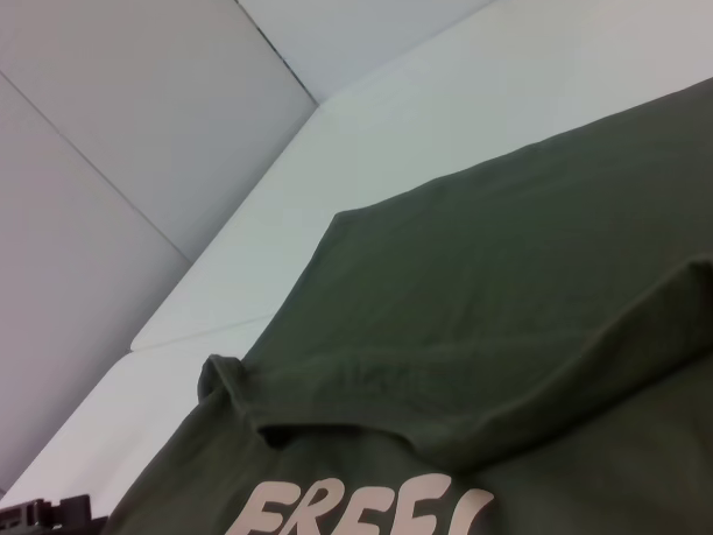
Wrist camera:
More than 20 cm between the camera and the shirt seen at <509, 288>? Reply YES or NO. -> YES.
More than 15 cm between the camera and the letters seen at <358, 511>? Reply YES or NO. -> YES.
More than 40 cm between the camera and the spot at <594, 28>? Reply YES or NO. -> YES.
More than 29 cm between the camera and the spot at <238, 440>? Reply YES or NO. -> YES.
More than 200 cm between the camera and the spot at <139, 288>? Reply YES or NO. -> NO.
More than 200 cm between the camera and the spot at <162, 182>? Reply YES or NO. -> NO.
